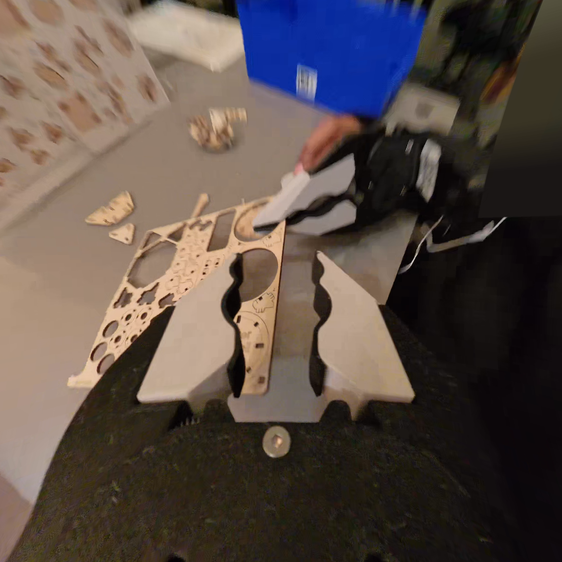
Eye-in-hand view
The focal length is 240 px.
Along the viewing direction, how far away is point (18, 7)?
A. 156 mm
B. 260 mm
B.
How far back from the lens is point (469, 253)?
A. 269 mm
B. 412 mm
A.
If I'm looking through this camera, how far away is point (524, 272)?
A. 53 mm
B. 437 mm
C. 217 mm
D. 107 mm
C.
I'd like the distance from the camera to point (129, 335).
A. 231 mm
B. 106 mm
A.
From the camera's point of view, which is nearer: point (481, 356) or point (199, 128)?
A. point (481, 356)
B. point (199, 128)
A.
